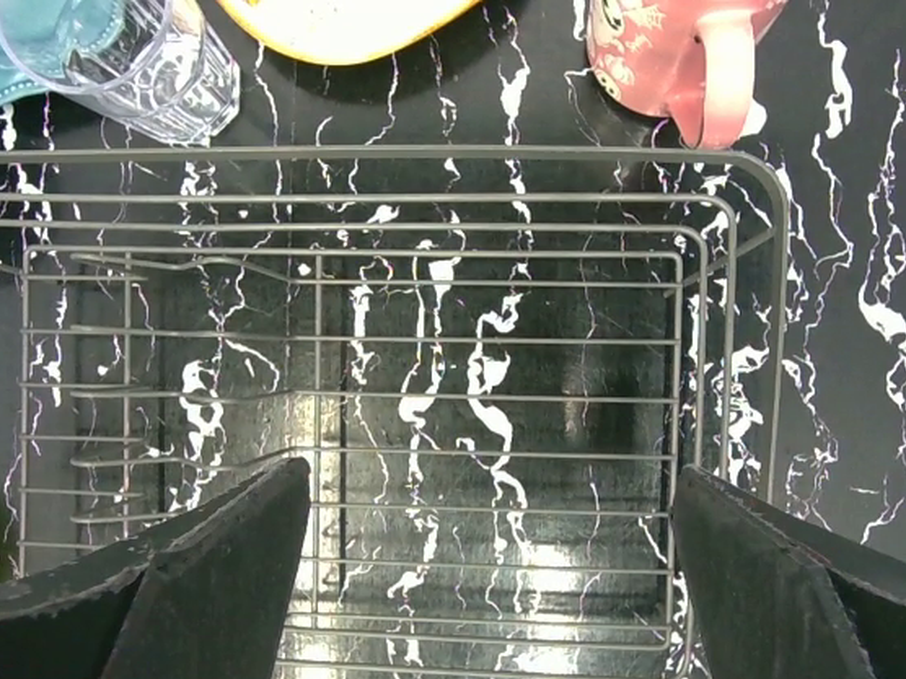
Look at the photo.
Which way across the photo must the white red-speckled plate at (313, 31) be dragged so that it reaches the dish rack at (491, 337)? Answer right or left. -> right
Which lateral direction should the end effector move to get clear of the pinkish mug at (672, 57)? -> left
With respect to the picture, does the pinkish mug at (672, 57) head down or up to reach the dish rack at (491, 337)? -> down
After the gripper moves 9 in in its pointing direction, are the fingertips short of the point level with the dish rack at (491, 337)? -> nope
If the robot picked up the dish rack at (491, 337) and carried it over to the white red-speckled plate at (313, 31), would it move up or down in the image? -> up
